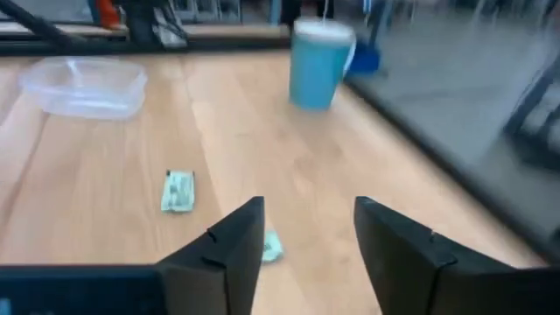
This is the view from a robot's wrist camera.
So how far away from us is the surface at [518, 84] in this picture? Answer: 118.1 in
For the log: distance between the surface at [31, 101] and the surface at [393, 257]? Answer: 20.5 in
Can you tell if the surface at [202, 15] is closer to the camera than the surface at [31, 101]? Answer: nope
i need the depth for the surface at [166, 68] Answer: 21.2 in
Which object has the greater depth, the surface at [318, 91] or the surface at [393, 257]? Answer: the surface at [318, 91]
